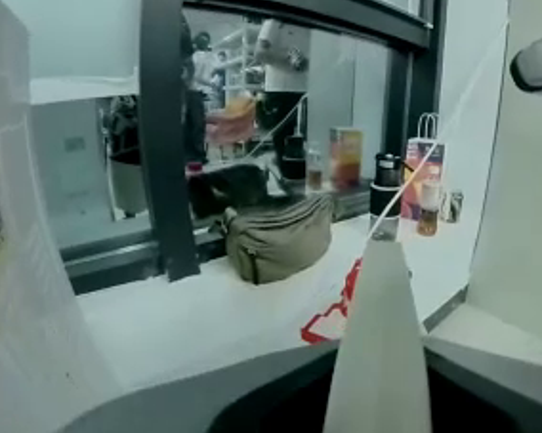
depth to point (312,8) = 64.9 centimeters.
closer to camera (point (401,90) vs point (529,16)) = Point (529,16).
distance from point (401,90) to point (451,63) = 23.4 centimeters.
